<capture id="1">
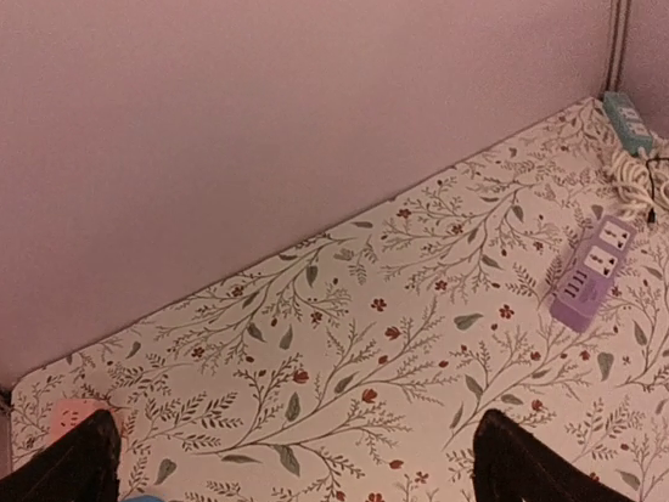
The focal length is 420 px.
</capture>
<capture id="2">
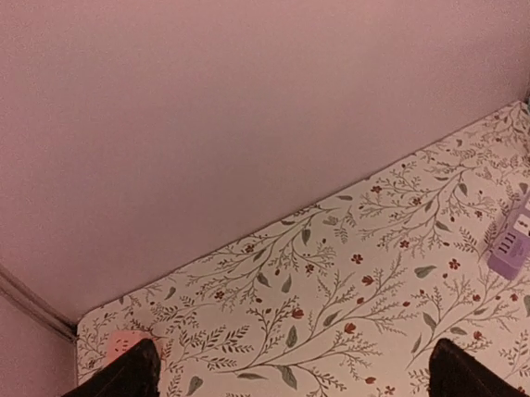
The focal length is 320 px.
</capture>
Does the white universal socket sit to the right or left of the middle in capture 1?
right
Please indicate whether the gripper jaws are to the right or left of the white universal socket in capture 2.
left
